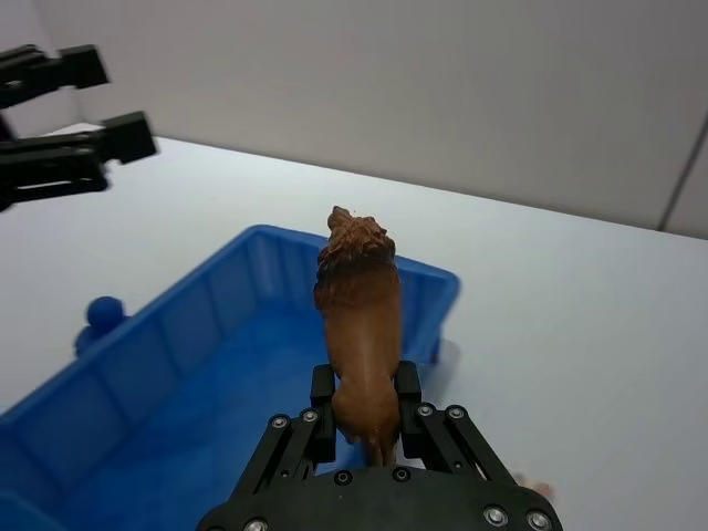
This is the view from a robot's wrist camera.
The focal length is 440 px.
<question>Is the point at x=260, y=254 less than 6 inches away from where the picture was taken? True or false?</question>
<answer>false</answer>
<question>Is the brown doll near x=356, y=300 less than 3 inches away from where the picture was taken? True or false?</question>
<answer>false</answer>
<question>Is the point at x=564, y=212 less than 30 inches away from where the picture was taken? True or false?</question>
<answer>true</answer>
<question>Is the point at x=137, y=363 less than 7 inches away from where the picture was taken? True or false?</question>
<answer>false</answer>
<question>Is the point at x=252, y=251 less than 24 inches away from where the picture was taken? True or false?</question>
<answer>true</answer>
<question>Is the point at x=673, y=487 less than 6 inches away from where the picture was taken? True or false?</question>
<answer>false</answer>
